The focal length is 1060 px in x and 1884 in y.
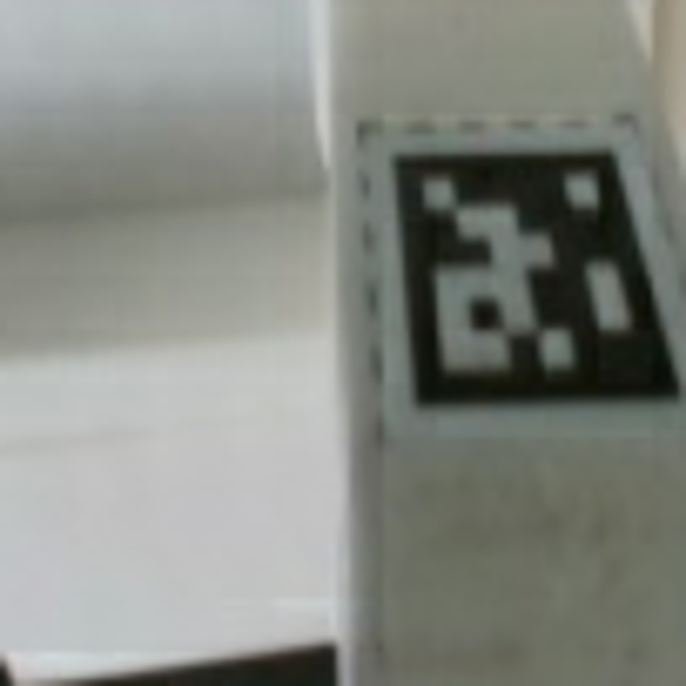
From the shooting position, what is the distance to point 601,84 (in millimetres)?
97

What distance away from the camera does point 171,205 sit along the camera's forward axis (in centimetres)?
15.7

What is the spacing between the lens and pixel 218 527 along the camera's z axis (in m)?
0.142

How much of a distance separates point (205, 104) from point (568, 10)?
0.066 meters

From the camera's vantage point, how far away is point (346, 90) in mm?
97

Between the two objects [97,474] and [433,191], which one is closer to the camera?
[433,191]

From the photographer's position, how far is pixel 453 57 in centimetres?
9.9

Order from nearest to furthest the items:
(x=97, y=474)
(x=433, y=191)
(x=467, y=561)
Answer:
(x=467, y=561), (x=433, y=191), (x=97, y=474)

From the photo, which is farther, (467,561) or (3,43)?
(3,43)

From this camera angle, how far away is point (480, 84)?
9.7 centimetres

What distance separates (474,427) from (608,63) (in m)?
0.035

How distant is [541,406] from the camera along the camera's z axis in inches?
2.95

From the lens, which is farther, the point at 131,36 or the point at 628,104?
the point at 131,36

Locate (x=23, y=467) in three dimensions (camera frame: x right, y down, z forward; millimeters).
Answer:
(-41, 9, 139)

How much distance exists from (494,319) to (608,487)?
0.013 meters

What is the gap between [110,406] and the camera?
0.453ft

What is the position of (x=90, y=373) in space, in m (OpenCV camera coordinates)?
(-0.032, 0.002, 0.137)

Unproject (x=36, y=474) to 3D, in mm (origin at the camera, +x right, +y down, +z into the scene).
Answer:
(-39, 9, 139)

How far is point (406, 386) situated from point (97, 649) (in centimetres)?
8.2

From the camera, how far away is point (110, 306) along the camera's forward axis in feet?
0.471

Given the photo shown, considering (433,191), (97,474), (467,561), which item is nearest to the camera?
(467,561)
